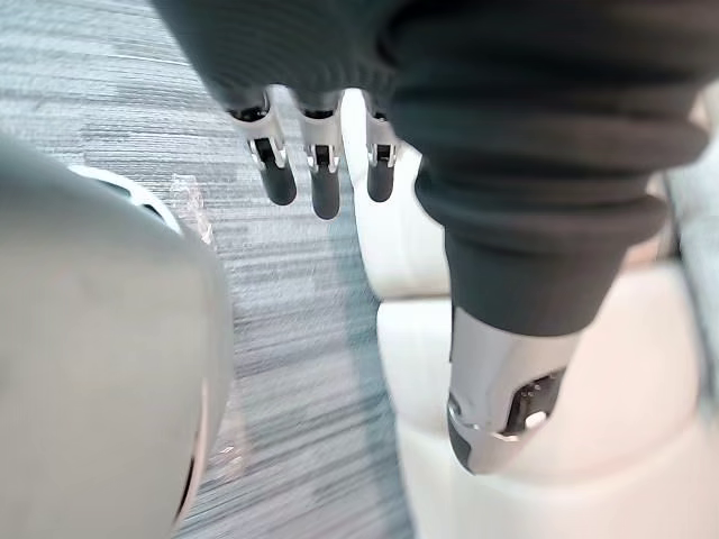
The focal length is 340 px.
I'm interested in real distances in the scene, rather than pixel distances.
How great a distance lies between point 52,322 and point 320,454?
0.58 m

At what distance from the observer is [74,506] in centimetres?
12.7

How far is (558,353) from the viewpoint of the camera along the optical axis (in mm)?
65

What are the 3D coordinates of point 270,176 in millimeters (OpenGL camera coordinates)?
(-44, 45, -152)

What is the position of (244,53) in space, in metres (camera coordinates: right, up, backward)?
(-0.025, 0.045, -0.069)

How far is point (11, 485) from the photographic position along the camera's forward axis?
10.8 cm

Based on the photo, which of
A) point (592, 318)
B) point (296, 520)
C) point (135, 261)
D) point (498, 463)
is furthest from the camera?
point (296, 520)

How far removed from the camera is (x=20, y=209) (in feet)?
0.38

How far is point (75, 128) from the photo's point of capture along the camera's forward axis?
1.626 feet

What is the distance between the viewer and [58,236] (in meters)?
0.13

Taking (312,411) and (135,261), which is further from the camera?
(312,411)

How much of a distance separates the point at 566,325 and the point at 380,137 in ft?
0.36

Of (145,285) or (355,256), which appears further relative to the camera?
(355,256)

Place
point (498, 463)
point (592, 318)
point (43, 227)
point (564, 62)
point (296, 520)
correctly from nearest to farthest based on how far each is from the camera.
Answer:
point (564, 62), point (592, 318), point (498, 463), point (43, 227), point (296, 520)

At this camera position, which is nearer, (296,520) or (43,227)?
(43,227)

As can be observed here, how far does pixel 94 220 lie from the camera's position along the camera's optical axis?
14.5 cm

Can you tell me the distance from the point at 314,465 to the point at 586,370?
1.572 ft

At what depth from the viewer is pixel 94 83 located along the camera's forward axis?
0.51 meters

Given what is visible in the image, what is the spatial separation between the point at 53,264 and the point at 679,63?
0.18 metres

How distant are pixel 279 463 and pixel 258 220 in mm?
420

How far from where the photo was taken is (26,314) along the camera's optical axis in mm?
114

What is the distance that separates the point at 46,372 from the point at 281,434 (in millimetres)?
524

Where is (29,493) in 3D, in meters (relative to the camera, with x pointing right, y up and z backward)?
(-0.114, -0.073, -0.112)
